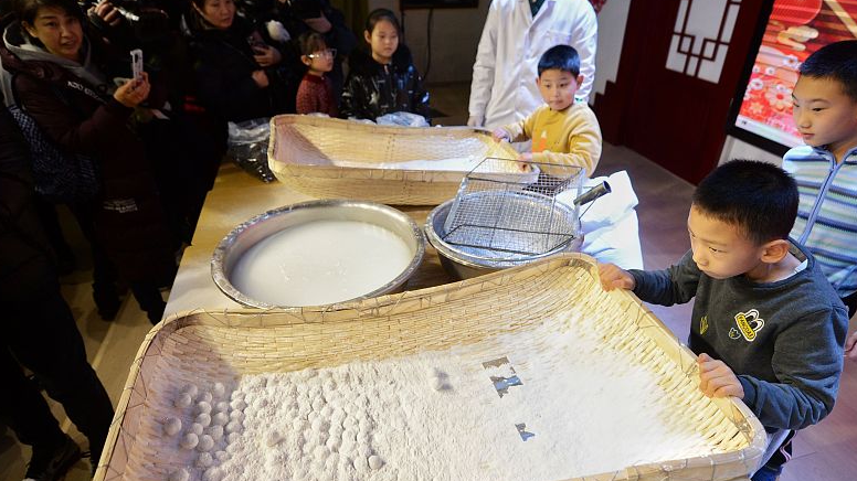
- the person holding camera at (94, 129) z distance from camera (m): 2.00
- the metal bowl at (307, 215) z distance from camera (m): 1.83
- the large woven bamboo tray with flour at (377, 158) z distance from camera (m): 2.19
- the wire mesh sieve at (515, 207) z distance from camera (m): 1.73
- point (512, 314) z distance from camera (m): 1.42
